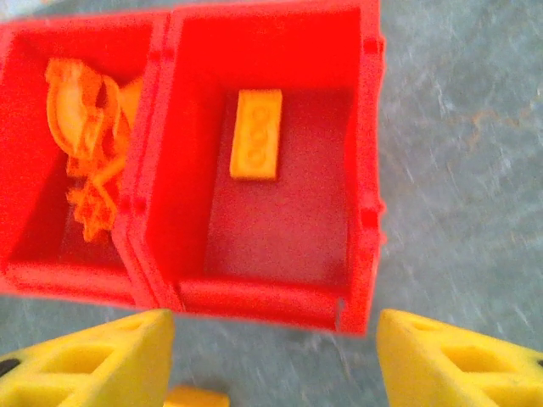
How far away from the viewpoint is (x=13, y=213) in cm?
22.0

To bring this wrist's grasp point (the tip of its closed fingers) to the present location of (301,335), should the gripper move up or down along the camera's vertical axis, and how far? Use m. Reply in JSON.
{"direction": "down", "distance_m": 0.052}

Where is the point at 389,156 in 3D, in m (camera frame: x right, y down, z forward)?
(0.080, -0.031, 0.231)

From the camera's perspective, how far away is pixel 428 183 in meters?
0.222

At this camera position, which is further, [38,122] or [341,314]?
[38,122]

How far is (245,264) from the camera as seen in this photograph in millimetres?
229

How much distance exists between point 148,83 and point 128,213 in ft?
0.247

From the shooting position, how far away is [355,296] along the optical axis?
0.159m

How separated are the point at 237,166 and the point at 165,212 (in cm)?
7.1

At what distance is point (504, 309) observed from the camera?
0.643ft

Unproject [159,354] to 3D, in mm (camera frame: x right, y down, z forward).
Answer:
(-29, 38, 82)

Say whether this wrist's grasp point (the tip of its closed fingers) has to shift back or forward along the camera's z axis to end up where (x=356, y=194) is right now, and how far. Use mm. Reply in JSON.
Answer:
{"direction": "forward", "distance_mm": 62}

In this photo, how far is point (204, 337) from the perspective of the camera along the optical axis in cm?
22.5

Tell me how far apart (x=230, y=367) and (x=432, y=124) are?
215 mm

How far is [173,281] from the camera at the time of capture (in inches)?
7.42

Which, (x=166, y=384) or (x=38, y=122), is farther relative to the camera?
(x=38, y=122)

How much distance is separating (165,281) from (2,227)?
0.404 ft

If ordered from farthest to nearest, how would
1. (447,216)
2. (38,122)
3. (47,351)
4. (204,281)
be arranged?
1. (38,122)
2. (447,216)
3. (204,281)
4. (47,351)

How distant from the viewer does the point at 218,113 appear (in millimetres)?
246

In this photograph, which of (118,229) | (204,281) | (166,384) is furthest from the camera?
(204,281)

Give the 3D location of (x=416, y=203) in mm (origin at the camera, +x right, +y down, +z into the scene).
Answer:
(94, 2, 220)

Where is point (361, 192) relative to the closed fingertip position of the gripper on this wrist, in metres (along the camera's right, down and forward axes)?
(0.039, -0.039, 0.057)

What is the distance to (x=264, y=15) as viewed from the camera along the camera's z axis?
185 mm

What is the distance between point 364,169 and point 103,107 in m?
0.202

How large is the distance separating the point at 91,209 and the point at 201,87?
0.118 metres

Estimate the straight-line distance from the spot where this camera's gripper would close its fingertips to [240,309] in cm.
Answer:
10.1

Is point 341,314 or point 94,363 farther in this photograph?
point 341,314
